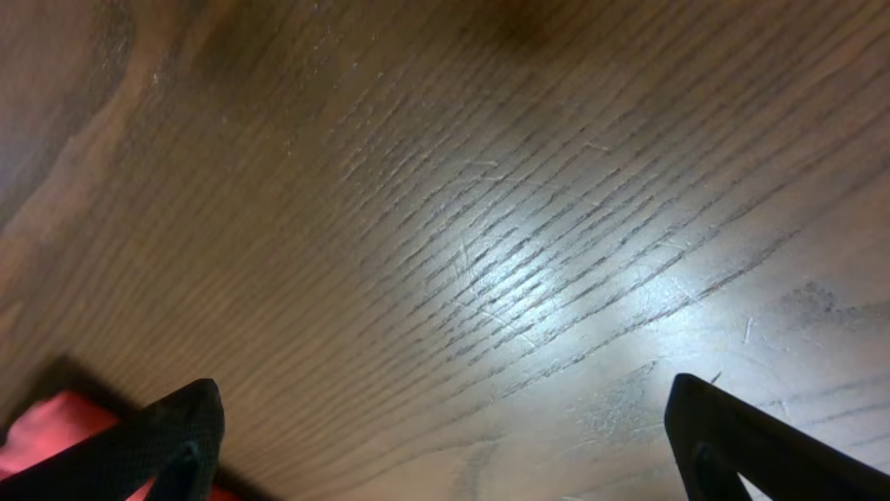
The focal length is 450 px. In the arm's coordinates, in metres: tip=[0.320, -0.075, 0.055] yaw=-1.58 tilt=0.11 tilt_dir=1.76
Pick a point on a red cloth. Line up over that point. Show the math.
Red cloth: at (63, 419)
Where the gripper would land: (463, 264)
Error right in the picture ≈ -0.186 m
Error up in the picture ≈ -0.092 m
Picture right, in the arm's axes = (cos(yaw), sin(yaw)) = (cos(-1.58), sin(-1.58)) = (-0.009, -1.000)
Picture up, in the arm's axes = (-sin(yaw), cos(yaw)) = (1.000, -0.009)
Move = error right × picture right + error up × picture up = -0.186 × (-0.009, -1.000) + (-0.092) × (1.000, -0.009) = (-0.090, 0.187) m
Goal = tip + move = (0.320, -0.075) + (-0.090, 0.187) = (0.230, 0.112) m
Length of the move = √((-0.090)² + 0.187²) = 0.208 m
Lined up before the move (within 0.02 m)? 0.208 ≥ 0.02, so no
